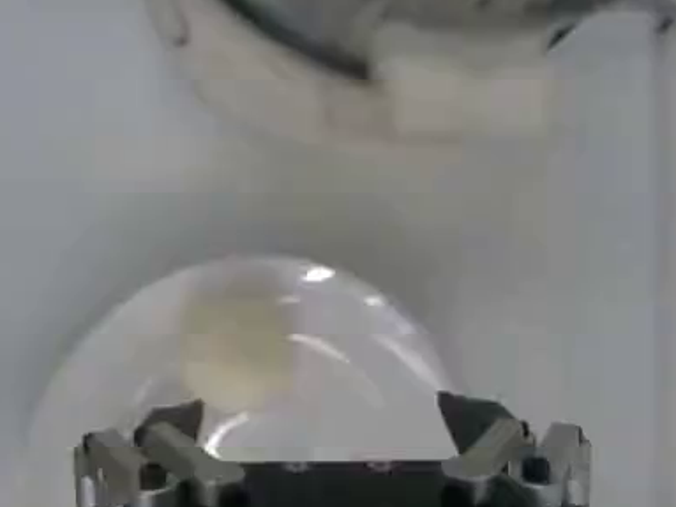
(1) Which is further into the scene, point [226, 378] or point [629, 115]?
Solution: point [629, 115]
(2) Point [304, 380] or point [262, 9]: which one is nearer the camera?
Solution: point [262, 9]
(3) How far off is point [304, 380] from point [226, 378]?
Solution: 5.7 cm
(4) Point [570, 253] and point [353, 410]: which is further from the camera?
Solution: point [570, 253]
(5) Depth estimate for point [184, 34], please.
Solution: 37.9 cm
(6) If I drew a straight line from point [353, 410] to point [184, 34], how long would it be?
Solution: 29.0 cm
